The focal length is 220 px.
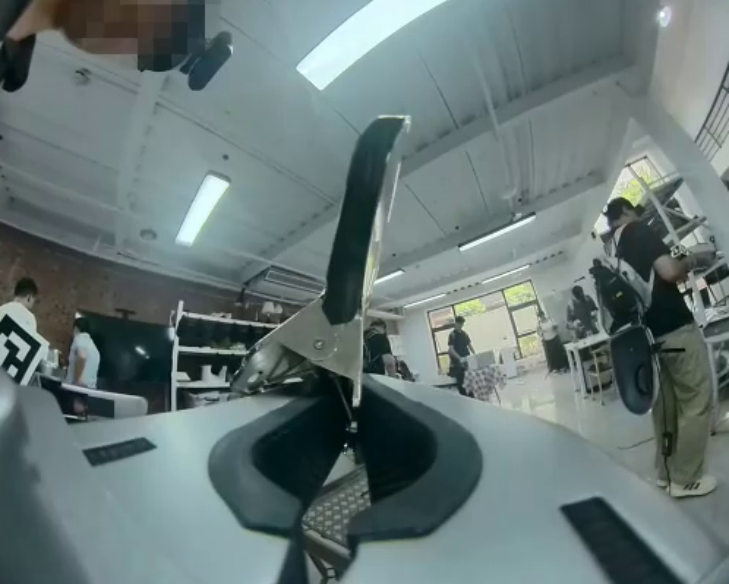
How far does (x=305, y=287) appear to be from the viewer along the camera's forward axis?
12.961ft

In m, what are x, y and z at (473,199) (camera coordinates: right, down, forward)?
(1.452, -1.180, 2.588)

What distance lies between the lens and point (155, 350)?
1.94 m

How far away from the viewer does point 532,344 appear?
4730 millimetres

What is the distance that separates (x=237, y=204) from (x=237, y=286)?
5.801ft

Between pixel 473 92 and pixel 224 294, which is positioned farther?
pixel 224 294

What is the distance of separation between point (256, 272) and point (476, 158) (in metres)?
3.43

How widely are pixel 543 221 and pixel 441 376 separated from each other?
13.965 feet

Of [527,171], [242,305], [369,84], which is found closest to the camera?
[369,84]

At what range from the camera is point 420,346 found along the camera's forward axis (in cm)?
576.4

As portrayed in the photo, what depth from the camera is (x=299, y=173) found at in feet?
6.13

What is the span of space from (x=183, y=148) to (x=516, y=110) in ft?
9.27

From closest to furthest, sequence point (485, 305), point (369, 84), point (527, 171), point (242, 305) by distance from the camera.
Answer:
point (369, 84) → point (527, 171) → point (242, 305) → point (485, 305)

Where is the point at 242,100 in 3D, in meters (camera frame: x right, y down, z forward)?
(-0.866, -1.342, 1.085)

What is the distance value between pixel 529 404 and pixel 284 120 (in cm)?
465.0

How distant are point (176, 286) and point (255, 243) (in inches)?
55.88

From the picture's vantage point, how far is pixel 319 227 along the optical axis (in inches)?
96.74

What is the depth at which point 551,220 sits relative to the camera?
3.23m

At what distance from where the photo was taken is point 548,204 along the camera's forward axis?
101.42 inches

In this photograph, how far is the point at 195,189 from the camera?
5.699ft

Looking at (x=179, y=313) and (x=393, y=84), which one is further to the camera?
(x=179, y=313)

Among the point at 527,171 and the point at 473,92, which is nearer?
the point at 473,92

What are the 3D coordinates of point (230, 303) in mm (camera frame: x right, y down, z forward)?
(-2221, 238, 3332)
